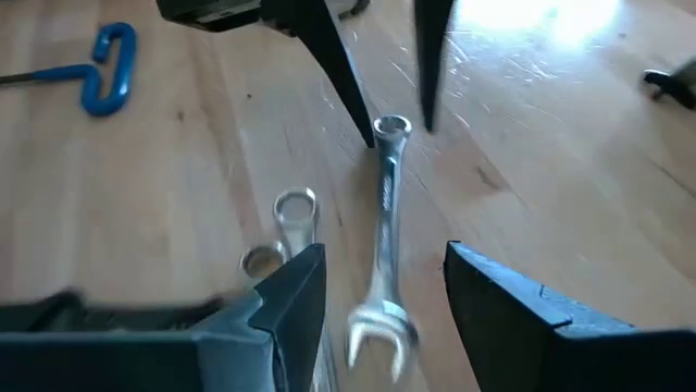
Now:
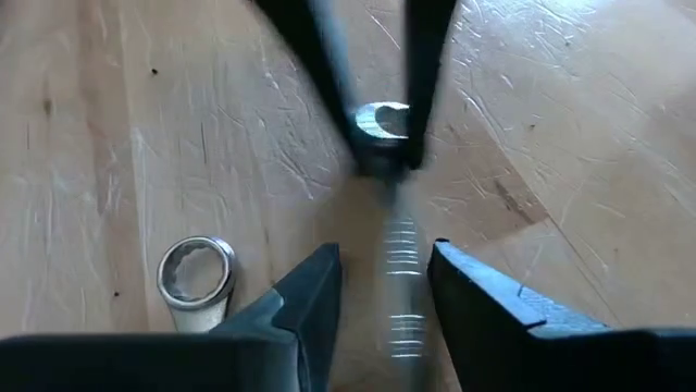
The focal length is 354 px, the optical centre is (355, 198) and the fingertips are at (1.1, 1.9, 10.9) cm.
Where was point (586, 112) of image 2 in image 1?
[539, 129]
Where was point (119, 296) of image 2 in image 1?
[243, 226]
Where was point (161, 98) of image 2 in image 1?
[256, 112]
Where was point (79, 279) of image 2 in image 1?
[220, 214]
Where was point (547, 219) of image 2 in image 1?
[510, 190]
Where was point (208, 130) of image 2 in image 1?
[289, 131]
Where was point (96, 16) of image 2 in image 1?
[204, 60]
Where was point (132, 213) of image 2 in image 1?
[245, 176]
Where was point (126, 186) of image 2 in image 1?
[240, 161]
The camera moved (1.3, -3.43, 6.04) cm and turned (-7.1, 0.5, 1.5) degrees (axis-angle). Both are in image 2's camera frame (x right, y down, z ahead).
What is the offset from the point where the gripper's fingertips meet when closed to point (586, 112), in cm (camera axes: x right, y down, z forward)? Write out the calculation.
Same point in image 1: (539, 129)
Lens distortion: small
Corrected for the turn = (539, 129) rotated by (7.1, -0.5, -1.5) degrees = (539, 78)
Disparity in x = 539 - 586 = -47 px
Pixels from centre = 539 - 355 = 184 px
Depth = (focal length * move right - pixels from centre * move ahead) / disparity = (354 * 1.3 - 184 * 6.04) / (-47) = (460.2 - 1111.36) / (-47) = -651.16 / (-47) = 13.9 cm
Right of the camera = (x - centre x) * depth / focal length = (586 - 355) * 13.9 / 354 = 9.1 cm
Down from the camera = (y - centre y) * depth / focal length = (112 - 198) * 13.9 / 354 = -3.4 cm
Offset = (right, down, depth) - fingertips = (9.1, -3.4, 13.9) - (1.1, 1.9, 10.9) = (8.0, -5.3, 3.0) cm
Would the fingertips close on that exact spot? no
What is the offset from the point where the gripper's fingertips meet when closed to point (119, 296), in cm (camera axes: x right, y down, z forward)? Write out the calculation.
Same point in image 1: (243, 226)
Lens distortion: small
Corrected for the turn = (243, 226) rotated by (7.1, -0.5, -1.5) degrees = (240, 185)
Disparity in x = 240 - 119 = 121 px
Pixels from centre = 240 - 355 = -115 px
Depth = (focal length * move right - pixels from centre * move ahead) / disparity = (354 * 1.3 - (-115) * 6.04) / 121 = (460.2 - (-694.6)) / 121 = 1154.8 / 121 = 9.5 cm
Right of the camera = (x - centre x) * depth / focal length = (119 - 355) * 9.5 / 354 = -6.3 cm
Down from the camera = (y - centre y) * depth / focal length = (296 - 198) * 9.5 / 354 = 2.6 cm
Offset = (right, down, depth) - fingertips = (-6.3, 2.6, 9.5) - (1.1, 1.9, 10.9) = (-7.4, 0.7, -1.4) cm
Would the fingertips close on that exact spot? no
